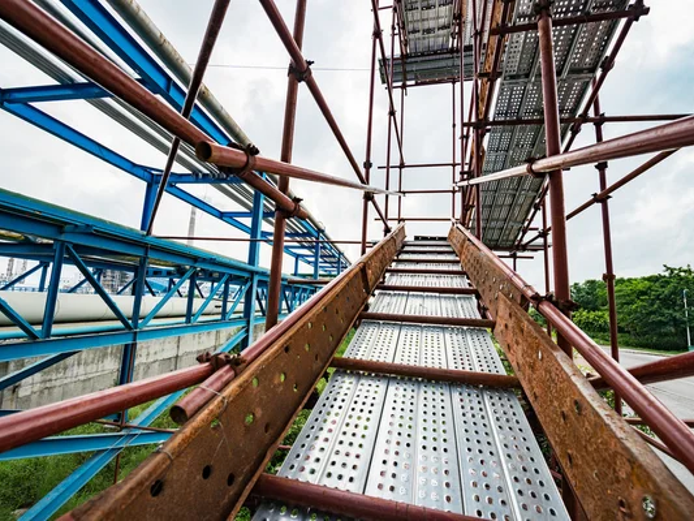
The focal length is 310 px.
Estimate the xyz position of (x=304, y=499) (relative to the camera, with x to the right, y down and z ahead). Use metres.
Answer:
(-0.15, 0.86, 1.11)

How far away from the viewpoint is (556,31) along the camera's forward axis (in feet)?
12.4

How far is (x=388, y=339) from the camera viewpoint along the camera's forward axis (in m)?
2.31

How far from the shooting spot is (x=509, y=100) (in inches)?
198

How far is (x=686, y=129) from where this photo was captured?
0.86 m

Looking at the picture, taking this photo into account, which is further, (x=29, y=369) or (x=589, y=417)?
(x=29, y=369)

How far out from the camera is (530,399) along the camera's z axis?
148cm

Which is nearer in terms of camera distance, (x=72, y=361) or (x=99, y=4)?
(x=99, y=4)

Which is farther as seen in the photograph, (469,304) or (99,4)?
(99,4)

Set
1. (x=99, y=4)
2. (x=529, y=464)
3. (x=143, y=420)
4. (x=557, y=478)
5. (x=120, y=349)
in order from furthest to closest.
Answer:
(x=120, y=349) → (x=143, y=420) → (x=99, y=4) → (x=557, y=478) → (x=529, y=464)

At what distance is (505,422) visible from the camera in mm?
1494

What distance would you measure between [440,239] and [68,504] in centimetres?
1196

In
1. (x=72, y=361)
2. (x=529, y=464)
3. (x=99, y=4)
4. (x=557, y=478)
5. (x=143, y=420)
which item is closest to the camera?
(x=529, y=464)

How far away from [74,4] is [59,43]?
4488 mm

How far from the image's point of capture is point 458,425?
149 cm

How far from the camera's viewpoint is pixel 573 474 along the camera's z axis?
1.08 m

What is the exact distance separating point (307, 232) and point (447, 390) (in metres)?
12.1

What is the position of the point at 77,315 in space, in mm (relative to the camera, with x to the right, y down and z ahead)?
(-6296, 1299, 7258)

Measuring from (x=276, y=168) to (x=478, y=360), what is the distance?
5.53ft

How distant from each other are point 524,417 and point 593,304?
5105 centimetres

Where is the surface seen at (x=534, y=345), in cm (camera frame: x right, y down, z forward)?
(91, 42, 149)

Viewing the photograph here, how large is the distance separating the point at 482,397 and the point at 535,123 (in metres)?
4.50

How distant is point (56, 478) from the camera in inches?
349
